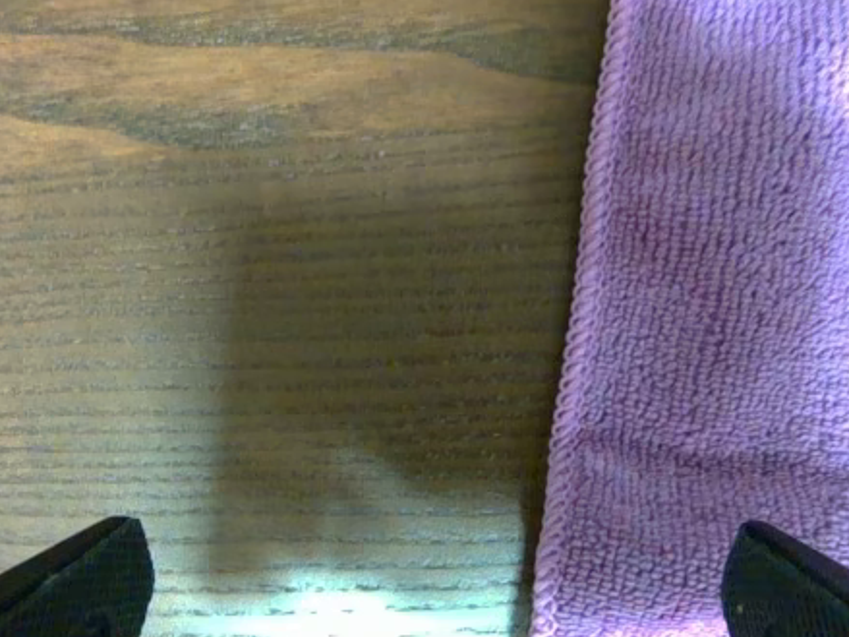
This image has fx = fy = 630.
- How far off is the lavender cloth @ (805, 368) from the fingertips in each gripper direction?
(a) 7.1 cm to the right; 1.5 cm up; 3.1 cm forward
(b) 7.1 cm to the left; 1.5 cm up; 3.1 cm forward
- (a)
